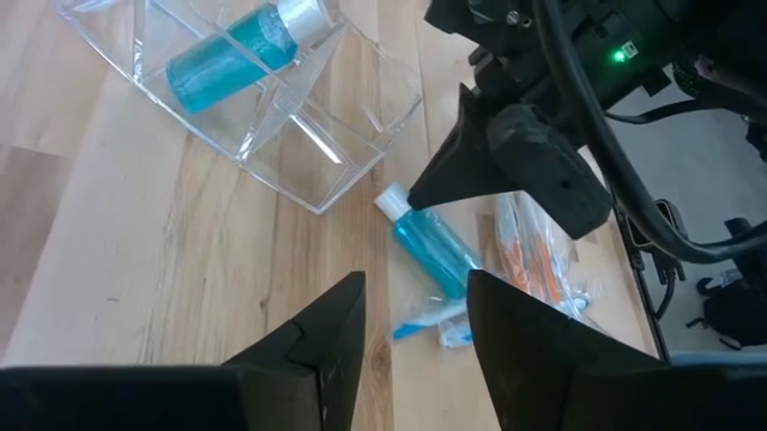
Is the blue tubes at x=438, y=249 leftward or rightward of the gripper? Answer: right
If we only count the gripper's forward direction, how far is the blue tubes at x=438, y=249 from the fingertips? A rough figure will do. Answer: 15 cm
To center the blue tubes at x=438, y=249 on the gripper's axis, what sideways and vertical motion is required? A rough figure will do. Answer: right 3 cm / down 6 cm
